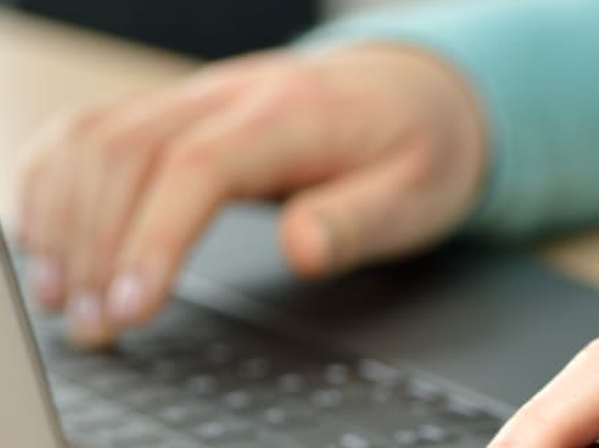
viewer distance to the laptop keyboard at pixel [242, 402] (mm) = 674
